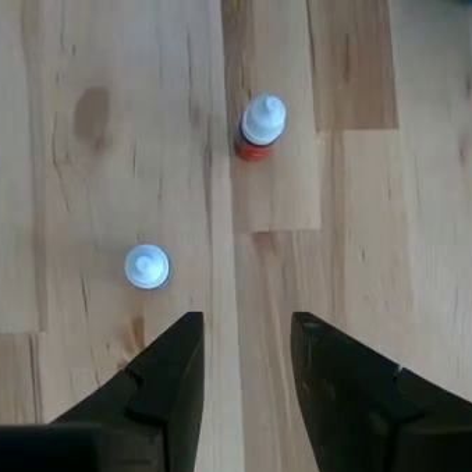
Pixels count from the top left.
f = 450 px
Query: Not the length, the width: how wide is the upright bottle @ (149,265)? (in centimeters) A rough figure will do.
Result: It's about 2 centimeters across.
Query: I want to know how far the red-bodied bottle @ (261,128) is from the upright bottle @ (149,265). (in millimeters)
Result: They're about 72 millimeters apart.
